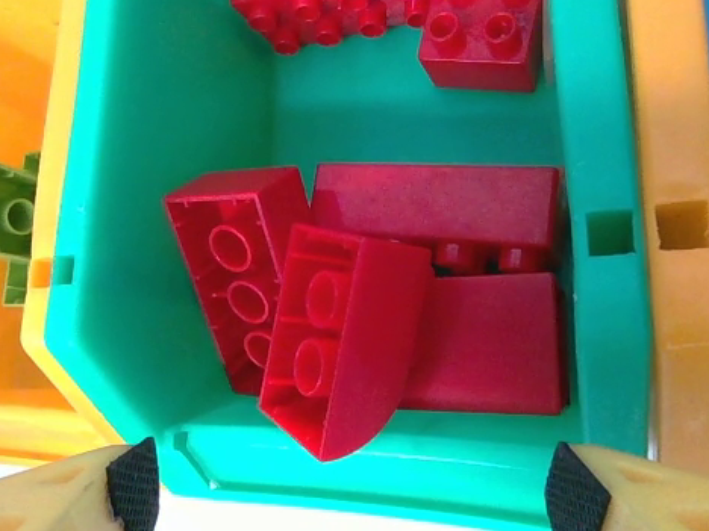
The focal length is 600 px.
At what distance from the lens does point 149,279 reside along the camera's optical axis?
0.15 meters

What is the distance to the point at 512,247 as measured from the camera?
141 millimetres

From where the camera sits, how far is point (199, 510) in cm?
20.3

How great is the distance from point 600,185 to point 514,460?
2.36 inches

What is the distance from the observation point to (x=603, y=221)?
0.09 meters

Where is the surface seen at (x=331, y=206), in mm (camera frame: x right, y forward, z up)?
(-6, 160, 16)

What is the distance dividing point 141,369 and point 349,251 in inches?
2.34

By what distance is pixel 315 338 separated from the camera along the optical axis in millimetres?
138

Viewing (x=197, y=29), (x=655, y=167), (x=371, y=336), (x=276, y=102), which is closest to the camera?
(x=655, y=167)

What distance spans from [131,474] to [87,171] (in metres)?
0.08

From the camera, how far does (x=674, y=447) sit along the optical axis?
0.312ft

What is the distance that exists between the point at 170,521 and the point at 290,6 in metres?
0.18

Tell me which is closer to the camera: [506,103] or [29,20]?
[506,103]

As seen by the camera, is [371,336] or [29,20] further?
[29,20]

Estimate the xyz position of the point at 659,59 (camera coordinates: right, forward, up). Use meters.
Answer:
(0.046, 0.090, 0.031)

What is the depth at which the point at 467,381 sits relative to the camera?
0.445 feet

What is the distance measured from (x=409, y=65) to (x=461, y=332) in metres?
0.10

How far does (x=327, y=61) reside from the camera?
0.671 ft

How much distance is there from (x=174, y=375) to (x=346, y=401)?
0.180 ft

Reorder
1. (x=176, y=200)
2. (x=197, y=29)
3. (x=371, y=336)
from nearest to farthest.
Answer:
1. (x=371, y=336)
2. (x=176, y=200)
3. (x=197, y=29)

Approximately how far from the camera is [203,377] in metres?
0.17

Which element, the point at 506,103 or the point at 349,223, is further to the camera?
the point at 506,103

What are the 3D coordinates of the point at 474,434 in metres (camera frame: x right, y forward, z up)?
(0.026, 0.128, -0.036)
